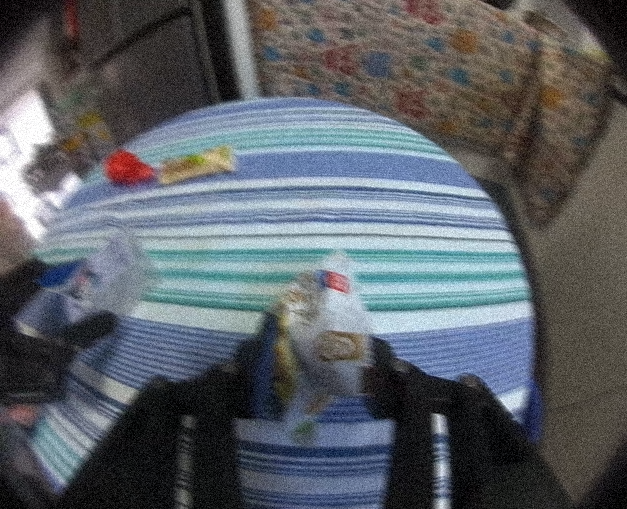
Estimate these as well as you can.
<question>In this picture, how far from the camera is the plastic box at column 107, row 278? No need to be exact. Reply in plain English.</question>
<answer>Looks like 0.12 meters.</answer>
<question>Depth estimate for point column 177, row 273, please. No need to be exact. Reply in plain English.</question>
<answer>About 0.16 meters.</answer>
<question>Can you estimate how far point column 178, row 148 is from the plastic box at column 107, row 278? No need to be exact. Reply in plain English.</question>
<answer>roughly 0.24 meters</answer>
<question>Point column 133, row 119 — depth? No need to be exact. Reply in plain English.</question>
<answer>Roughly 0.84 meters.</answer>
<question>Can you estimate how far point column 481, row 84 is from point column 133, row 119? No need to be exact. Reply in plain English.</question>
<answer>I'd say 1.52 meters.</answer>
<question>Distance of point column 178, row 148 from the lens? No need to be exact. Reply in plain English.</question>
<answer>Roughly 0.29 meters from the viewpoint.</answer>
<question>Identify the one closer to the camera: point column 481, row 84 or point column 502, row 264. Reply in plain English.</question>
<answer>Point column 502, row 264 is nearer.</answer>
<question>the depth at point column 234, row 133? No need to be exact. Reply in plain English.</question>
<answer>Looks like 0.29 meters.</answer>
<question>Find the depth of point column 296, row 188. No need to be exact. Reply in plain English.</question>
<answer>The depth is 0.21 meters.</answer>
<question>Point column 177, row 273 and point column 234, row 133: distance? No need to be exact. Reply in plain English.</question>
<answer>I'd say 0.22 meters.</answer>
